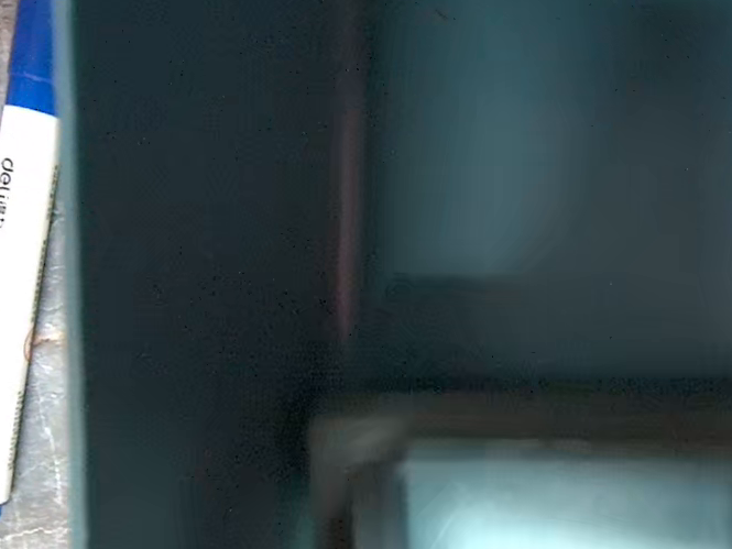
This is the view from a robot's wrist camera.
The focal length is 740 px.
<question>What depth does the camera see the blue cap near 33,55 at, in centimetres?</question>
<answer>24.1 cm</answer>
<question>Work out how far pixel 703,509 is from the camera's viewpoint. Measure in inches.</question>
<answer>4.2 in</answer>
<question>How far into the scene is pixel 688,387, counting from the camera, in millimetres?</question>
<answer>111 mm</answer>
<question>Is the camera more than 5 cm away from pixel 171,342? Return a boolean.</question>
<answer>true</answer>
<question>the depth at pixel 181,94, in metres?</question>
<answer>0.095 m</answer>
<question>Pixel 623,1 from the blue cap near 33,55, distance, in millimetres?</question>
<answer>183 mm</answer>
